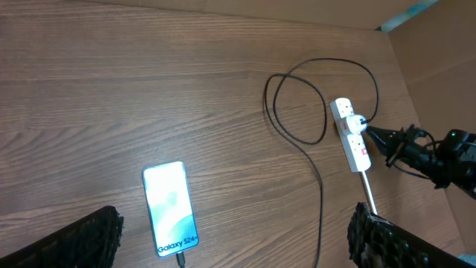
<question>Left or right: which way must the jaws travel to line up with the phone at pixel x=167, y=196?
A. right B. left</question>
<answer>B.</answer>
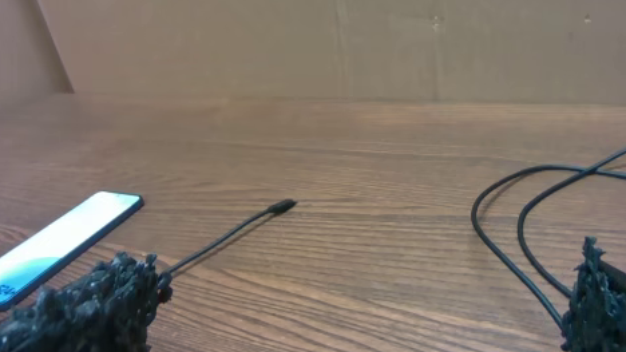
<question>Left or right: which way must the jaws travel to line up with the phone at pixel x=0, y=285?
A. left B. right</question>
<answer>A.</answer>
